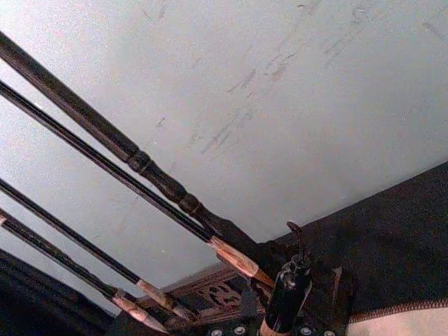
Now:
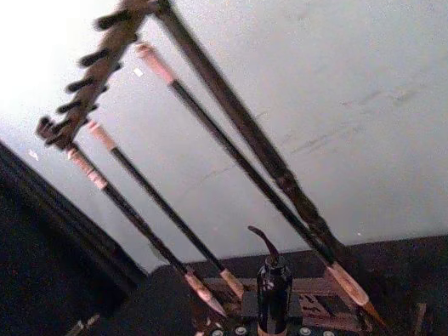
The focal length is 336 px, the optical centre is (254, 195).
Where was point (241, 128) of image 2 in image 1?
[76, 116]
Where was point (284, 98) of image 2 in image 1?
[175, 99]
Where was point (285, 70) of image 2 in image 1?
[166, 70]
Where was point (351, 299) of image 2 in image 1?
[242, 273]
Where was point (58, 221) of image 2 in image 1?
[9, 283]
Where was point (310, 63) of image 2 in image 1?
[186, 58]
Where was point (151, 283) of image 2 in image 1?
[118, 325]
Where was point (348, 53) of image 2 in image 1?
[214, 39]
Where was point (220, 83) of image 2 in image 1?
[40, 74]
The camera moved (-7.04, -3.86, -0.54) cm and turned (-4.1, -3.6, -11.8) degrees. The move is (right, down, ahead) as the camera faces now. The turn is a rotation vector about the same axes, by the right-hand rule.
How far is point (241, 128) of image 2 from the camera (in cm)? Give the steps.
Same point in image 1: (76, 116)
Lens distortion: small
With the camera's turn undone = (76, 116) rotated by (4.1, 3.6, 11.8) degrees = (120, 60)
Shift in x = 120 - 241 = -121 px
Pixels from centre = 120 - 254 = -134 px
Depth = (focal length × move right - pixels from centre × move ahead) / shift = (336 × (-7.04) - (-134) × (-0.54)) / (-121) = (-2365.44 - 72.36) / (-121) = -2437.8 / (-121) = 20.1 cm
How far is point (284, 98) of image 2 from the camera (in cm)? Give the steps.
Same point in image 1: (175, 99)
Lens distortion: small
With the camera's turn undone = (175, 99) rotated by (4.1, 3.6, 11.8) degrees = (219, 61)
Shift in x = 219 - 284 = -65 px
Pixels from centre = 219 - 254 = -35 px
Depth = (focal length × move right - pixels from centre × move ahead) / shift = (336 × (-7.04) - (-35) × (-0.54)) / (-65) = (-2365.44 - 18.9) / (-65) = -2384.34 / (-65) = 36.7 cm
